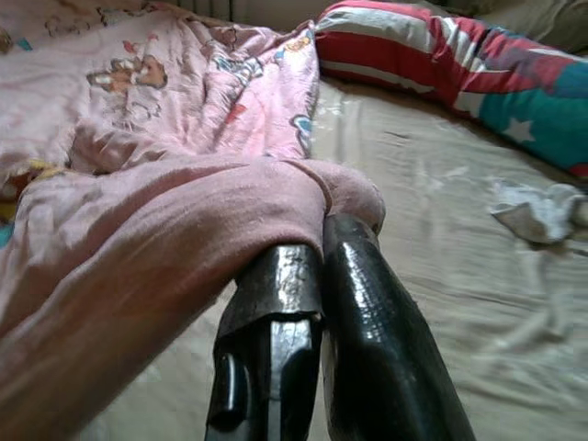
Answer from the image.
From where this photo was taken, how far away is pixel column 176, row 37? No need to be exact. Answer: 105 cm.
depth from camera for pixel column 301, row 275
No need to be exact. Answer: 6 cm.
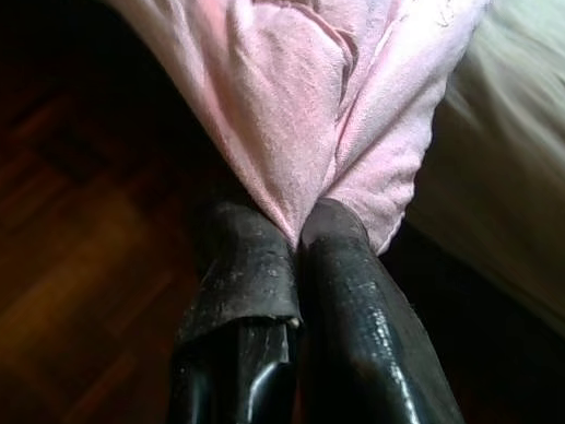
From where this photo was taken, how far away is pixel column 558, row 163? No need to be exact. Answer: 43 cm.
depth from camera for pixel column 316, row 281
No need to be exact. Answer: 6 cm.
